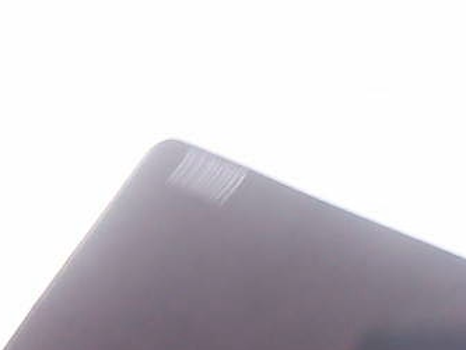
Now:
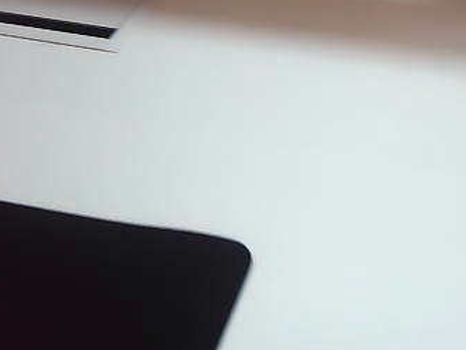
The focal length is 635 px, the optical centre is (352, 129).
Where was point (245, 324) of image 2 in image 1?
out of view
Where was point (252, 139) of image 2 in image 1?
out of view
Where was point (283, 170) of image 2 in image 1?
out of view
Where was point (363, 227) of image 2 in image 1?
out of view
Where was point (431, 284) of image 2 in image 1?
out of view
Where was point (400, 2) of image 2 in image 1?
out of view
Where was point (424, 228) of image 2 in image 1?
out of view
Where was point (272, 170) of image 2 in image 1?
out of view
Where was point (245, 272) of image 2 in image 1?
out of view
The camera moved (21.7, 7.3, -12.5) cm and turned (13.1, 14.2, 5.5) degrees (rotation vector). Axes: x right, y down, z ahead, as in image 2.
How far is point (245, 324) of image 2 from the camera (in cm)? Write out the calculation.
Same point in image 1: out of view, so can't triangulate
Depth ≈ 34.6 cm
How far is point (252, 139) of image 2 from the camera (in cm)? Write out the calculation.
Same point in image 1: out of view, so can't triangulate
Depth ≈ 44.6 cm
